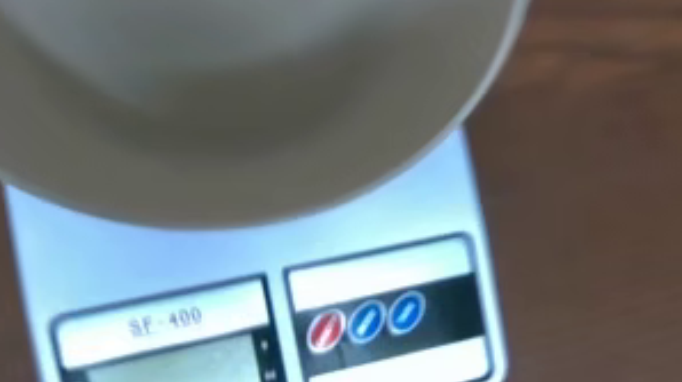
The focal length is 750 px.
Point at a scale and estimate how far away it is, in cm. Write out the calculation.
Pixel: (239, 346)
Edge pixels: (35, 348), (491, 272)
Span in the image = sqrt((491 - 35)^2 + (348 - 272)^2) = 462 px
Physical span: about 15.0 cm
Depth = focal length * physical span / span in the image = 750 * 15.0 / 462 = 24.4 cm
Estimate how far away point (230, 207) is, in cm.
17.4
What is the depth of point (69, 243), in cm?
23.2
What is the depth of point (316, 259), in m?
0.252
